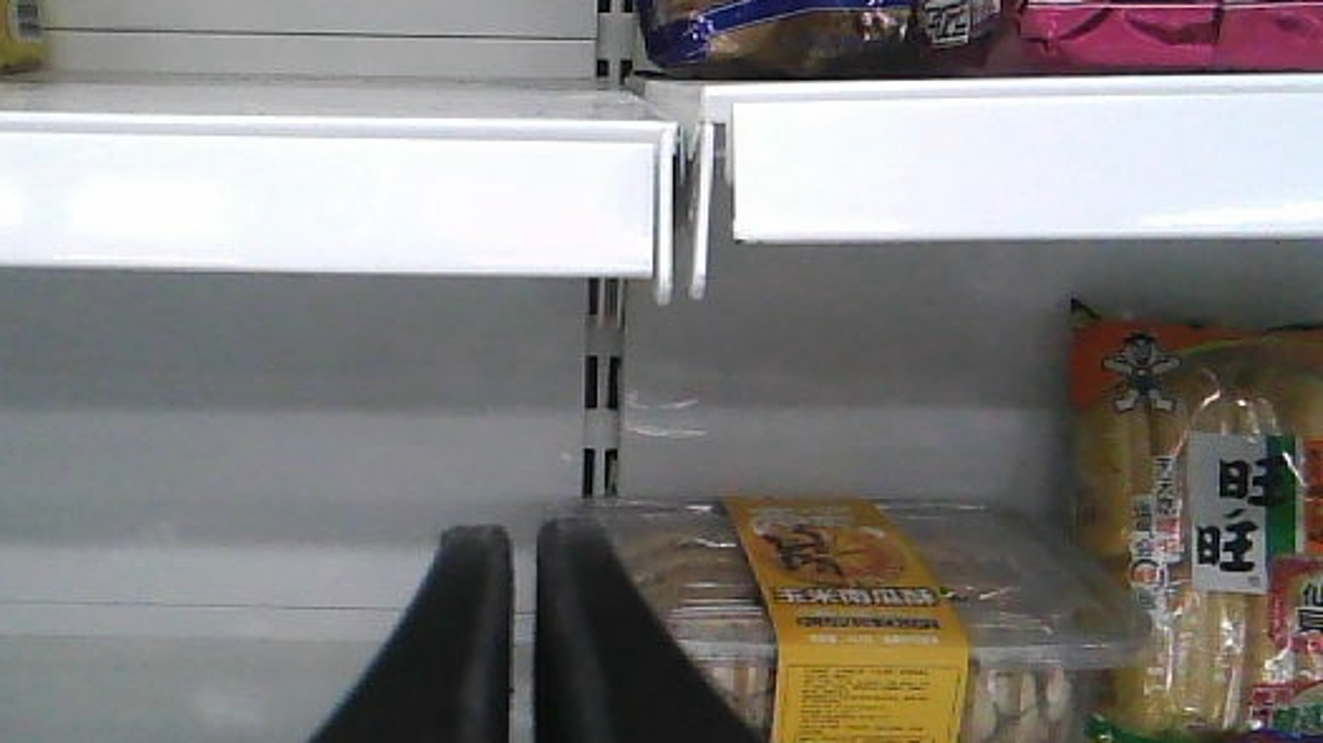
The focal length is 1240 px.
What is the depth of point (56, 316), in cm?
63.6
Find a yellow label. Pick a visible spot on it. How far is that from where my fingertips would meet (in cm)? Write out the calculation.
Where the fingertips would meet: pixel (515, 617), depth ≈ 12.0 cm
Yellow label: pixel (873, 671), depth ≈ 48.3 cm
Ahead = object depth - fingertip depth = 48.3 - 12.0 = 36.3 cm
Right of the fingertips ≈ 13.8 cm
Down from the fingertips ≈ 11.1 cm
Straight-line distance = sqrt(ahead^2 + right^2 + down^2) = sqrt(36.3^2 + 13.8^2 + 11.1^2) = 40.4 cm
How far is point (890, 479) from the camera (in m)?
0.64
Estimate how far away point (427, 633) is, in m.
0.09
